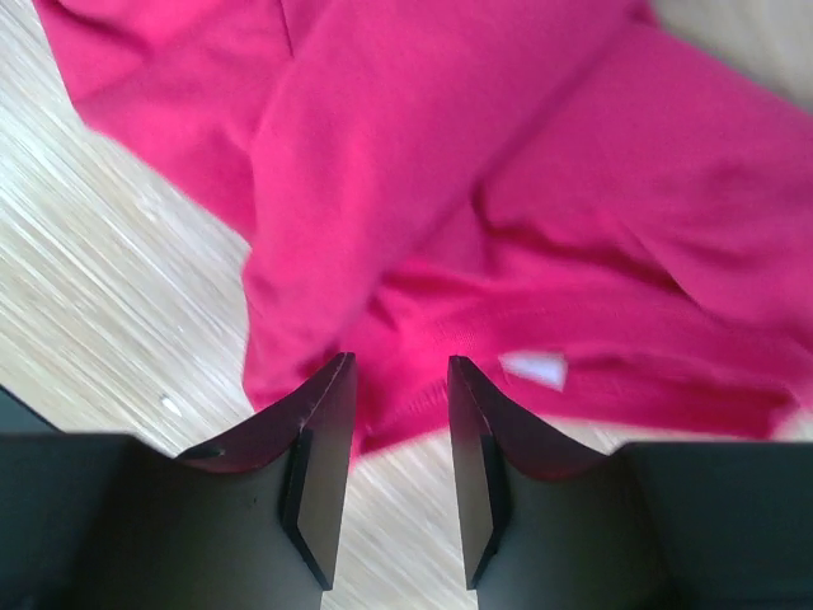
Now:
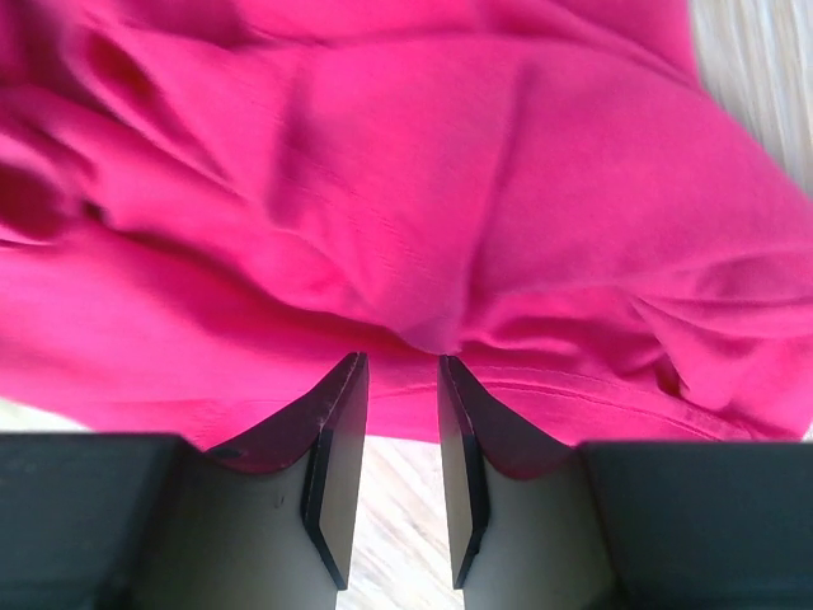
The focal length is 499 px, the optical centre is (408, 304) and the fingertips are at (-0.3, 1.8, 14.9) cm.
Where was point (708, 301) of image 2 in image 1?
[689, 212]
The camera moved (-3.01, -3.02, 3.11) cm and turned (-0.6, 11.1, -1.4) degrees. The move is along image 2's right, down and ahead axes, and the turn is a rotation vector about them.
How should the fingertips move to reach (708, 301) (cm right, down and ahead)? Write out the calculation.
Same point in image 1: (689, 212)
Lens distortion: small
With the camera's turn undone = (689, 212) rotated by (0.6, -11.1, 1.4) degrees = (575, 220)
Parallax in x = 575 − 708 = -133 px
Pixels from centre = 575 − 408 = 167 px
Depth = (focal length × move right − pixels from centre × move ahead) ÷ parallax = (499 × (-3.01) − 167 × 3.11) ÷ (-133) = (-1501.99 − 519.37) ÷ (-133) = -2021.36 ÷ (-133) = 15.2 cm
Right of the camera = (x − centre x) × depth ÷ focal length = (708 − 408) × 15.2 ÷ 499 = 9.1 cm
Down from the camera = (y − centre y) × depth ÷ focal length = (301 − 304) × 15.2 ÷ 499 = -0.1 cm
Offset = (right, down, depth) − fingertips = (9.1, -0.1, 15.2) − (-0.3, 1.8, 14.9) = (9.4, -1.9, 0.3) cm
Between the fingers? no
